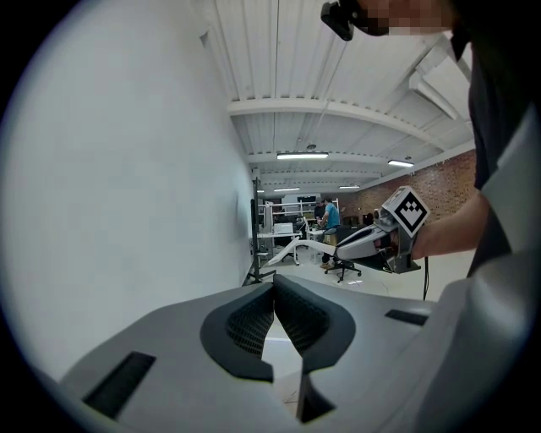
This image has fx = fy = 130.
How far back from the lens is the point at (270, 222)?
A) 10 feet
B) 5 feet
A)
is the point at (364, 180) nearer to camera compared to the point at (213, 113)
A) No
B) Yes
A)
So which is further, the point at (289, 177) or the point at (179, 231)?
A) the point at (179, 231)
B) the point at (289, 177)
B)
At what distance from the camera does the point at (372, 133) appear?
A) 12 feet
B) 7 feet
B)
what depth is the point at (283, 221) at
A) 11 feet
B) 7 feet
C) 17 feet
A)
